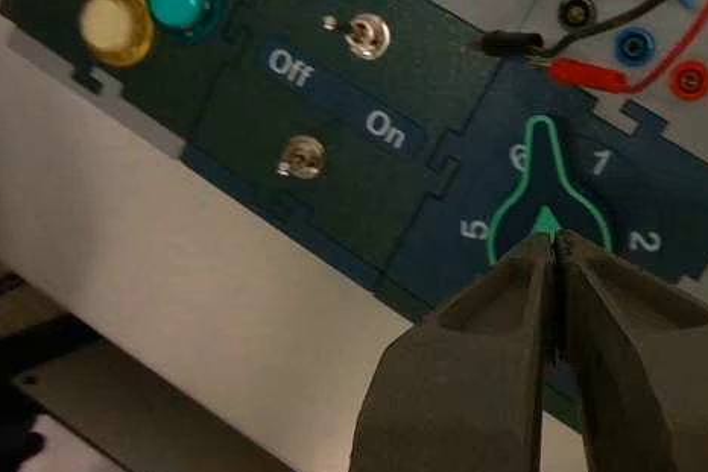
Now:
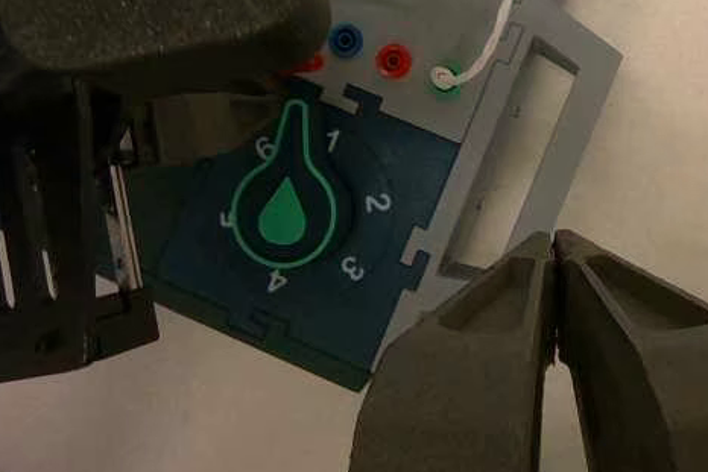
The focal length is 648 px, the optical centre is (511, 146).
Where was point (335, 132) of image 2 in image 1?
[605, 152]
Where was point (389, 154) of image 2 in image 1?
[666, 187]
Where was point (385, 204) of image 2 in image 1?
[652, 243]
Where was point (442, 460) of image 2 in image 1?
on the gripper
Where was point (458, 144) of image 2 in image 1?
out of view
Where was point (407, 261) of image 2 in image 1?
hidden
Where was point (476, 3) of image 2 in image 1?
out of view
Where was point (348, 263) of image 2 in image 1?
hidden
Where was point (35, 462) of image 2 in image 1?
[220, 389]
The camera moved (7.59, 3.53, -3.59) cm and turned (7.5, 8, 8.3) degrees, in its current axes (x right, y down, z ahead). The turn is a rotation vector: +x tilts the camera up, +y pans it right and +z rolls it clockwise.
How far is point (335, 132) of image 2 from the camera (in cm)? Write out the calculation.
Same point in image 1: (605, 152)
Lens distortion: small
Corrected for the turn = (605, 152) rotated by (-7.5, -8, -8.3) degrees = (521, 230)
Parallax in x = 521 - 335 = 186 px
Pixels from centre = 521 - 511 = 10 px
Depth = (focal length · move right - pixels from centre · move ahead) / parallax = (648 · 7.59 - 10 · (-3.59)) / 186 = (4918.32 - (-35.9)) / 186 = 4954.22 / 186 = 26.6 cm
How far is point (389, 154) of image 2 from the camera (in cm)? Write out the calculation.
Same point in image 1: (666, 187)
Lens distortion: small
Corrected for the turn = (666, 187) rotated by (-7.5, -8, -8.3) degrees = (585, 255)
Parallax in x = 585 - 389 = 196 px
Pixels from centre = 585 - 511 = 74 px
Depth = (focal length · move right - pixels from centre · move ahead) / parallax = (648 · 7.59 - 74 · (-3.59)) / 196 = (4918.32 - (-265.66)) / 196 = 5183.98 / 196 = 26.4 cm
